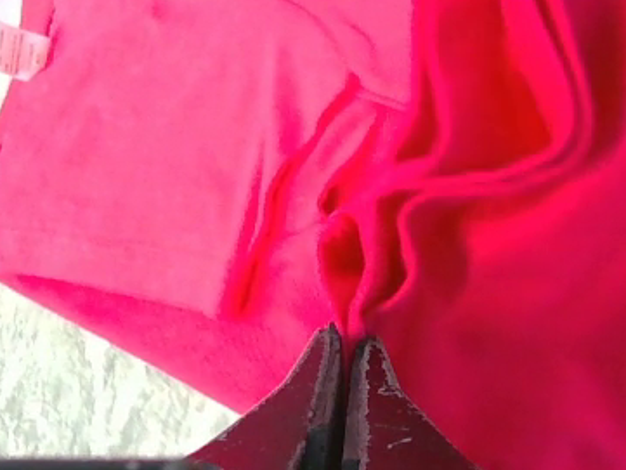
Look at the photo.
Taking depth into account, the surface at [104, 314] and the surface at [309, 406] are 250 mm apart.
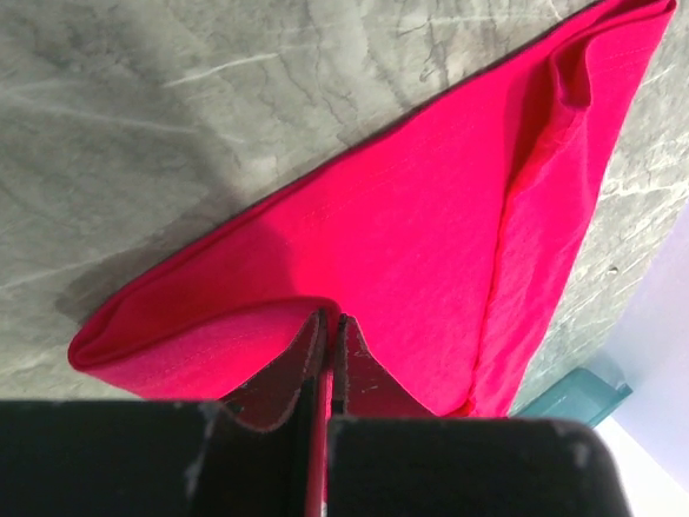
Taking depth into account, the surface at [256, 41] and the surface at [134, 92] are 33 mm apart.
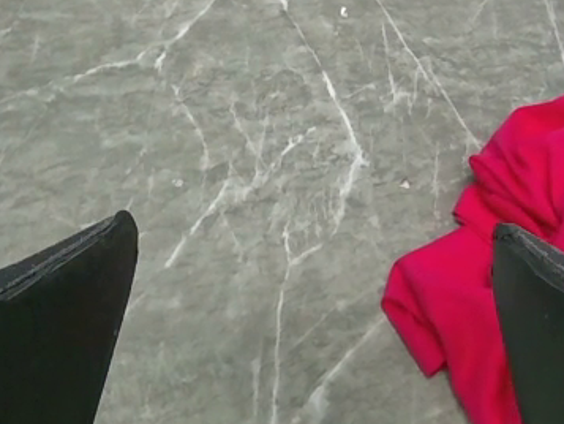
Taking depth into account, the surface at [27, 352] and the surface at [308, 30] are 499 mm apart.
